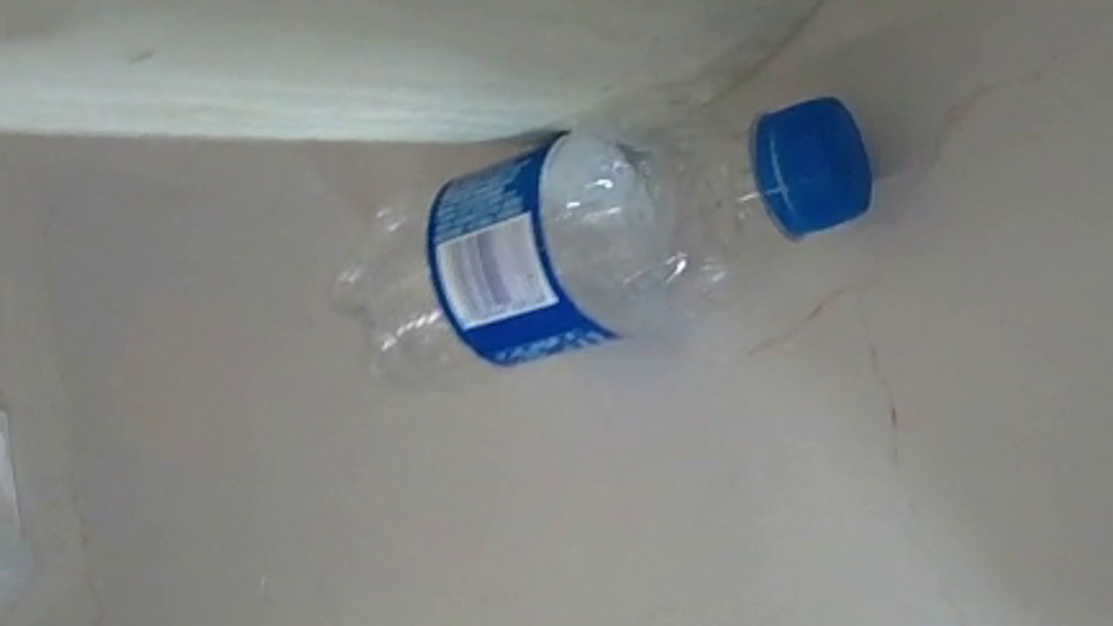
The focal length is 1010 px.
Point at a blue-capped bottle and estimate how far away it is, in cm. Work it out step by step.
Pixel: (593, 239)
Edge pixels: (580, 133), (627, 338)
Apparent span = √((627 − 580)² + (338 − 133)²) = 210 px
Actual span ≈ 5.3 cm
Depth = focal length × actual span ÷ apparent span = 1010 × 5.3 ÷ 210 = 25.5 cm
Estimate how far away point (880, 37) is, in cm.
25.1
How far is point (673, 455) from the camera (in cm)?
30.0
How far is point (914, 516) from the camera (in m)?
0.26
